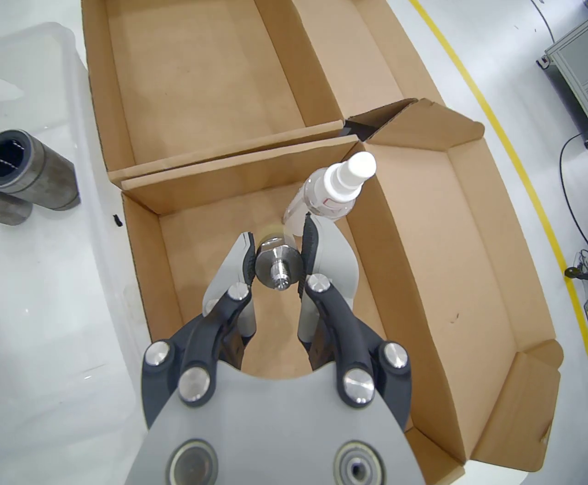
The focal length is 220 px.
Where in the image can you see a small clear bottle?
(338, 192)

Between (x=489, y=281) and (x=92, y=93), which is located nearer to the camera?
(x=92, y=93)

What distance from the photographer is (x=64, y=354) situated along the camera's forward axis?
0.642 feet

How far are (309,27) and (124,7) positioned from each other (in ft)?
0.853

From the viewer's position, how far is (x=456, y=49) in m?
1.345

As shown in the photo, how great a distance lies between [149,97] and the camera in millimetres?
249

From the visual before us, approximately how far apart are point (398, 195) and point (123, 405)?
336 mm

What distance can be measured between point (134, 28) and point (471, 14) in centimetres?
254.2

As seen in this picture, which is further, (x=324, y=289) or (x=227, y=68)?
(x=227, y=68)

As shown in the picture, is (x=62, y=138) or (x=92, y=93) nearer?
(x=92, y=93)

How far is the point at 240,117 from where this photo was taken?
26.3 centimetres

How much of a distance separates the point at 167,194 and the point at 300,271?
14.9cm

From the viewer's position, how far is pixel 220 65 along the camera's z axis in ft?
0.889

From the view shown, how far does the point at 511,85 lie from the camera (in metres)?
1.425

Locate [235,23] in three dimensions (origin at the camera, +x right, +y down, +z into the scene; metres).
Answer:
(-0.070, -0.289, 0.287)

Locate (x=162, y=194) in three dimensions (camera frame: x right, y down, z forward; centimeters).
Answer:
(-10.9, -3.4, 19.2)

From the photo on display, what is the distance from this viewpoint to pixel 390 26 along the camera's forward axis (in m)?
0.358

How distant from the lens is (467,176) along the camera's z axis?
12.25 inches
